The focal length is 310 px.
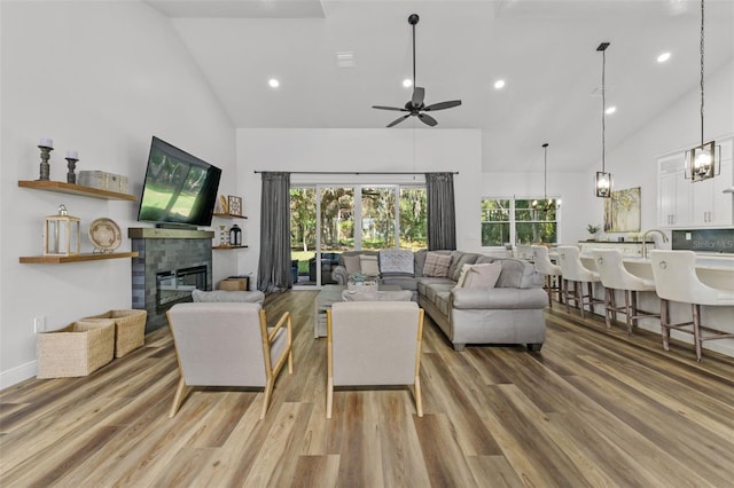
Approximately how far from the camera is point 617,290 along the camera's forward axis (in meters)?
4.17

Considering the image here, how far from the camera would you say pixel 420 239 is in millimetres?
6664

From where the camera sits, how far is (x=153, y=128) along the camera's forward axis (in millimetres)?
3996

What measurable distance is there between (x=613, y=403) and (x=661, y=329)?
213 centimetres

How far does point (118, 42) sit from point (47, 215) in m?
2.14

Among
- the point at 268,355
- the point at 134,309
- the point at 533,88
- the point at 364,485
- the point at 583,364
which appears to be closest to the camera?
the point at 364,485

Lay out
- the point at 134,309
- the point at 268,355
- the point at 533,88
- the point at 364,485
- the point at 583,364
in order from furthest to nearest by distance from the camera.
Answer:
the point at 533,88 → the point at 134,309 → the point at 583,364 → the point at 268,355 → the point at 364,485

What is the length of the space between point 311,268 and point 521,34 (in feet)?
17.9

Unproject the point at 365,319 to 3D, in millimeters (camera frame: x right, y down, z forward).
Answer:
(-10, 458, 1880)

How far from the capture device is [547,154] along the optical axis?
295 inches

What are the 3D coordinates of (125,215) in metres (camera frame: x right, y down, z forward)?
(-2.80, -0.33, 3.58)

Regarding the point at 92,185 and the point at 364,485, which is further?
the point at 92,185

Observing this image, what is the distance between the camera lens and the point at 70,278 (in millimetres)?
2881

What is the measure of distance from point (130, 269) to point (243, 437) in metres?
2.88

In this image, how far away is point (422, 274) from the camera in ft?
18.2

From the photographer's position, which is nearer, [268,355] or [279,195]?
[268,355]

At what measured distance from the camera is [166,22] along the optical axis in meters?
4.23

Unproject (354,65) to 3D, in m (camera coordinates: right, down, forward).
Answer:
(-0.19, -2.84, 4.92)

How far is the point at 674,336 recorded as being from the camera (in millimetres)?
3398

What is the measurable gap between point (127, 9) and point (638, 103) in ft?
27.3

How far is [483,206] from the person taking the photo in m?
8.34

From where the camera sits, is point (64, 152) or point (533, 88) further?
point (533, 88)

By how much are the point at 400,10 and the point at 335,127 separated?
2.67 meters
